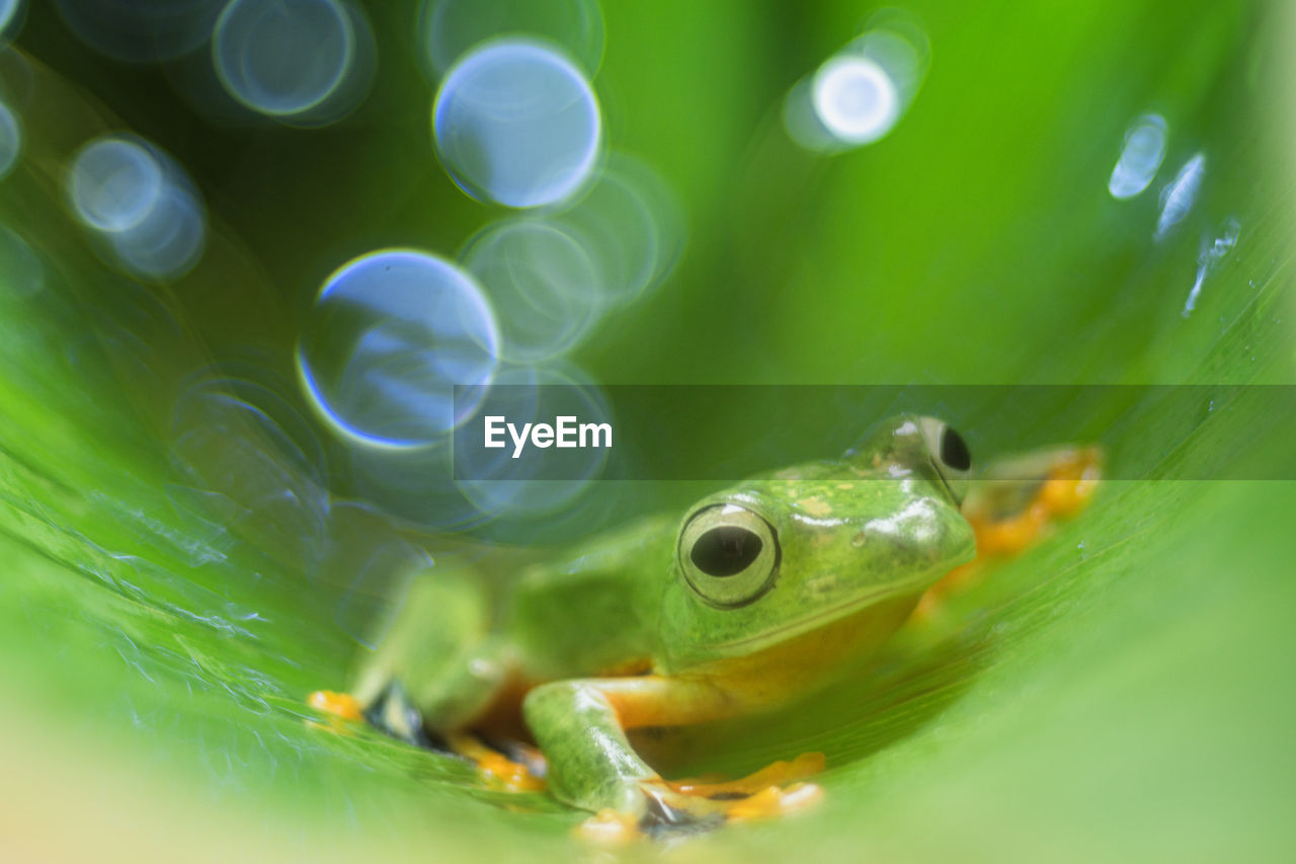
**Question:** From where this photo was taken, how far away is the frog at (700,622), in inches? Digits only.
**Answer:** 3.1

